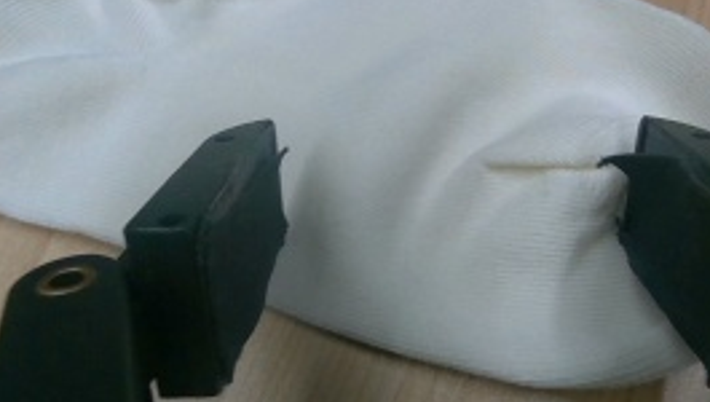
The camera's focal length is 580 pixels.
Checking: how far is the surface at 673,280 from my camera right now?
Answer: About 7.8 cm.
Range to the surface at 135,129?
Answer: About 11.4 cm.
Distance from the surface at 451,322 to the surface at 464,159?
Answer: About 2.8 cm.
